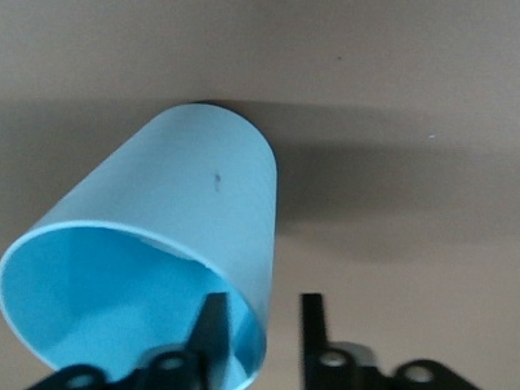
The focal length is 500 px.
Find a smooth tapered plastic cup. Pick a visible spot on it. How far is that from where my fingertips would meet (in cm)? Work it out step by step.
Where the fingertips would meet: at (264, 318), depth ~ 16.4 cm
Smooth tapered plastic cup: at (106, 283), depth ~ 17.4 cm
Ahead = object depth - fingertip depth = 17.4 - 16.4 = 1.0 cm
Right of the fingertips ~ -5.6 cm
Down from the fingertips ~ -0.8 cm
Straight-line distance = sqrt(ahead**2 + right**2 + down**2) = sqrt(1.0**2 + (-5.6)**2 + (-0.8)**2) = 5.7 cm
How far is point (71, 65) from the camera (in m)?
0.19
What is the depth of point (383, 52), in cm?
17.2
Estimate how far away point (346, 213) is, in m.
0.21
